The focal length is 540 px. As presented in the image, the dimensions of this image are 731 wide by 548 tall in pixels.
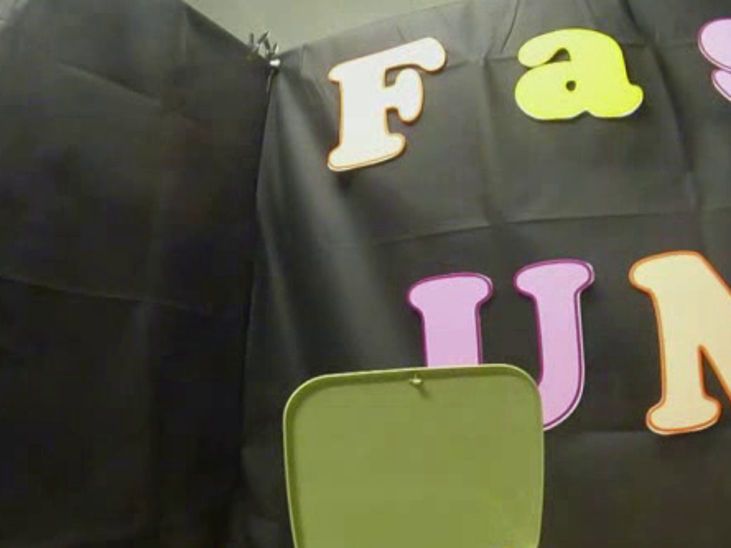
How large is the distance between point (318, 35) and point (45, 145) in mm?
889

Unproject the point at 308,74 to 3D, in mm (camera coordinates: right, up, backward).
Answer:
(-129, 519, -1108)

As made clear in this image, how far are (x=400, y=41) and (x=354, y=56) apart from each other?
11.0cm

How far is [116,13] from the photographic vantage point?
2.280 ft

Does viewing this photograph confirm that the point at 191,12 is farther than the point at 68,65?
Yes

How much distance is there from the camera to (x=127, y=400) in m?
0.664

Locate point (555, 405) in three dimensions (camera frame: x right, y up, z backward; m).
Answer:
(0.289, -0.222, -0.726)

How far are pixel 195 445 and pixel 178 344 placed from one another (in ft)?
0.625

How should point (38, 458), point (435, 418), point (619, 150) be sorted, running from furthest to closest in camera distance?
point (619, 150)
point (38, 458)
point (435, 418)

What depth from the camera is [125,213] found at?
713 millimetres

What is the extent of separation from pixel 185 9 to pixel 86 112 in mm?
396

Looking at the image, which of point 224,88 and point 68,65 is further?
point 224,88

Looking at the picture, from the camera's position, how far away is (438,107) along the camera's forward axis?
94.6 cm

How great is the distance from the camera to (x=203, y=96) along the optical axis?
0.907m

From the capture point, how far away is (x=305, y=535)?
1.096 ft

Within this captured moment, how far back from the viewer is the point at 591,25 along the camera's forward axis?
0.836 meters

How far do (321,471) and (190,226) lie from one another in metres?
0.628

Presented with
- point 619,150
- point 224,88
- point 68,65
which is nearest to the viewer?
point 68,65

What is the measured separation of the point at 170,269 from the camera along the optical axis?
791 mm

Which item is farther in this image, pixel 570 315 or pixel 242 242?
pixel 242 242

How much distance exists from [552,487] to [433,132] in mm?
730

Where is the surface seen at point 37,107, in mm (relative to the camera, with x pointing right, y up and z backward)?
(-434, 263, -563)

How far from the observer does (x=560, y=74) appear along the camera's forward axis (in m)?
0.848
